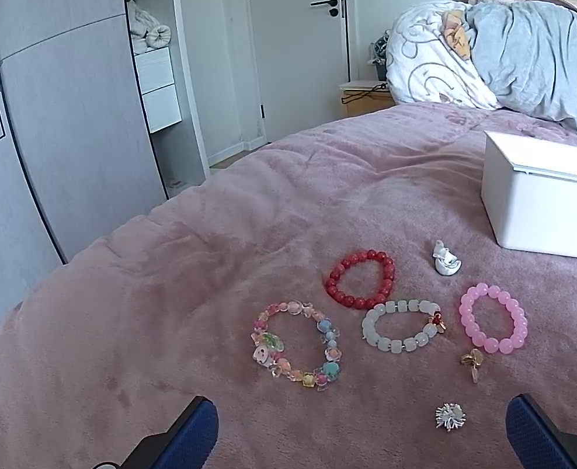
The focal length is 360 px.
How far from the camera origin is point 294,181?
48.8 cm

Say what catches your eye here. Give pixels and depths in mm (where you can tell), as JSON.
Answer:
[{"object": "white door", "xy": [297, 13], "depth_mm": 1966}, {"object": "red bead bracelet", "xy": [360, 280]}, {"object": "white bracelet", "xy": [402, 326]}, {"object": "multicolour bracelet", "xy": [297, 346]}, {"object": "pink bracelet", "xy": [493, 318]}]

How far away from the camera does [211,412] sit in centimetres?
10.4

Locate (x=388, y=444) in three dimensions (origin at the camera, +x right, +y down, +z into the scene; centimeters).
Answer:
(5.8, 12.7, 18.5)

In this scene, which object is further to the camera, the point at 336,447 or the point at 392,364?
the point at 392,364

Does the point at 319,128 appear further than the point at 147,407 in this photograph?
Yes

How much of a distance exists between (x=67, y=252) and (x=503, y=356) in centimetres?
160.3

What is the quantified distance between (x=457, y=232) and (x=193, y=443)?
36.2cm

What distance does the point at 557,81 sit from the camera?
0.741 metres

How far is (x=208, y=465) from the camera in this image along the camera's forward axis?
18.5 centimetres

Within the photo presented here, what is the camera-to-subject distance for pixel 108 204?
1.473 meters

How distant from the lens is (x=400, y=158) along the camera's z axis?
553mm

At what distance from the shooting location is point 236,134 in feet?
8.642

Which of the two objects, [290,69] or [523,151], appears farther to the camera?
[290,69]

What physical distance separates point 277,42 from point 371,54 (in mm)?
724

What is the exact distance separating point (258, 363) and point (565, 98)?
1.057m

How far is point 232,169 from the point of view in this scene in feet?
1.787

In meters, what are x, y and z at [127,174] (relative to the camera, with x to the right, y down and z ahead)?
(-0.740, -0.295, 1.515)
